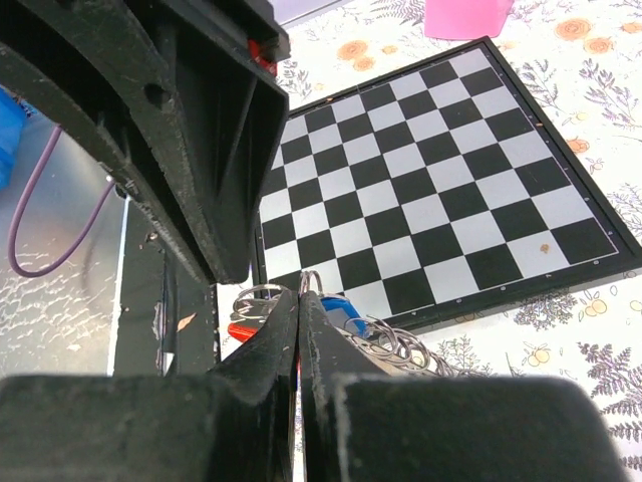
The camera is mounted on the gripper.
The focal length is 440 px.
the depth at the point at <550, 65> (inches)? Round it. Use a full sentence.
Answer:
From the viewpoint of this photo, the point at <550, 65> is 19in away.
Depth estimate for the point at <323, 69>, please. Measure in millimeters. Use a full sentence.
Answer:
The z-distance from the camera to the point at <323, 69> is 602mm.
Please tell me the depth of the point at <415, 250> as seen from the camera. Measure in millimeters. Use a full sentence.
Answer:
The point at <415, 250> lies at roughly 391mm from the camera.
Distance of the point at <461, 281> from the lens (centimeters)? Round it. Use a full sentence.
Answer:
Relative to the camera, the point at <461, 281> sits at a depth of 36cm.
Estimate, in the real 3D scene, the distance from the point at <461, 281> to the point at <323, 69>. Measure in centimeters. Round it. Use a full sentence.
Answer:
Measured point to point, the point at <461, 281> and the point at <323, 69> are 38cm apart.
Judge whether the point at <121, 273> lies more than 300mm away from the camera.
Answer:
Yes.
